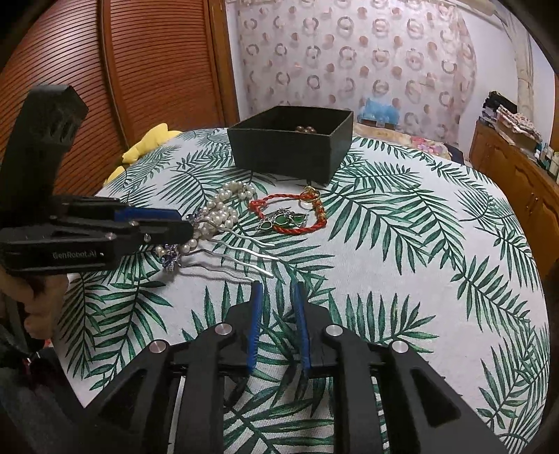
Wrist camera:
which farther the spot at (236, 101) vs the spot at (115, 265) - The spot at (236, 101).
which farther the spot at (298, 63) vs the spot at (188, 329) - The spot at (298, 63).
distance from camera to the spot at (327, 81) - 1.60 m.
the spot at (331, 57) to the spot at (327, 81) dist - 0.27 m.
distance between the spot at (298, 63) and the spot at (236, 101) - 0.85 m.
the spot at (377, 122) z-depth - 1.54 m.
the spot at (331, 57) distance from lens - 1.41 m.
